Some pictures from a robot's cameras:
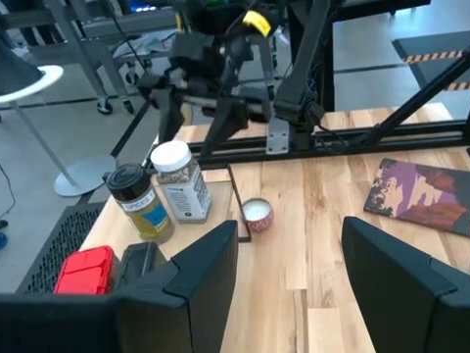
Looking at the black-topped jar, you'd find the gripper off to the right in this shot.
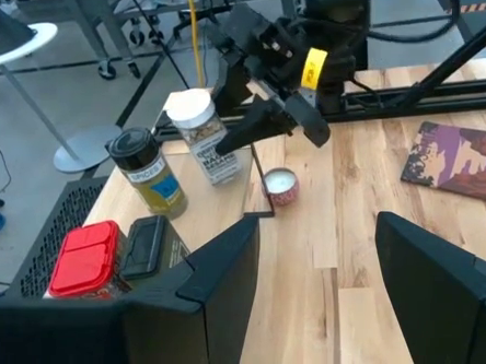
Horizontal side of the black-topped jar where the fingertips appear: right
